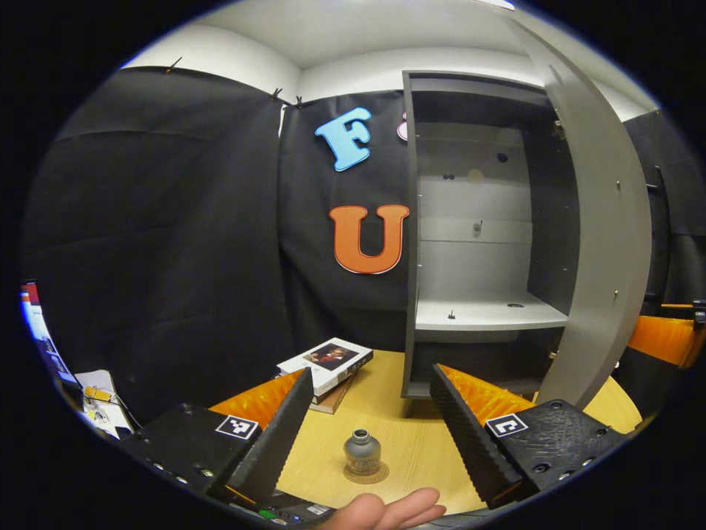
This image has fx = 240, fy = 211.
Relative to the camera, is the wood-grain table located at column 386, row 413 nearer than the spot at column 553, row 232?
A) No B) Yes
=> A)
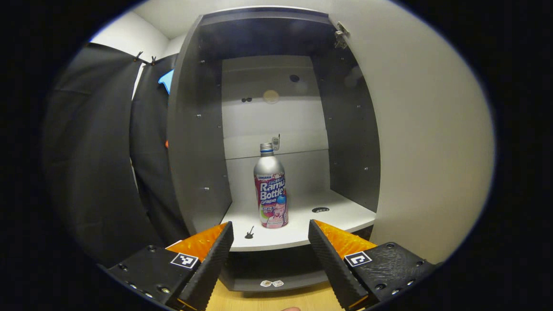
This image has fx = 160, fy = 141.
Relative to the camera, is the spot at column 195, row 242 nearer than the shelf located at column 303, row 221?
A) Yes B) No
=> A)
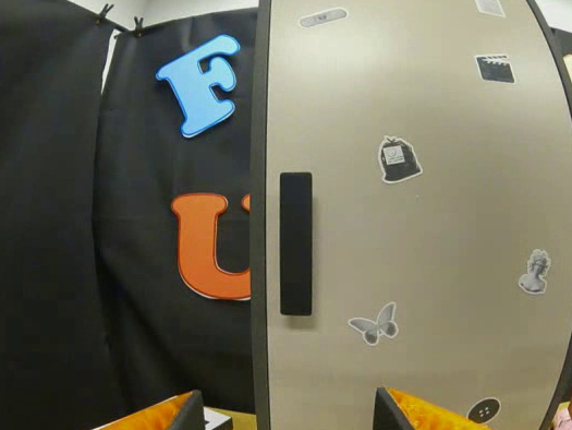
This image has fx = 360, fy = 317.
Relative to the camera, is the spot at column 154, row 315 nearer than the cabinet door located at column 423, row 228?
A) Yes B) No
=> B)
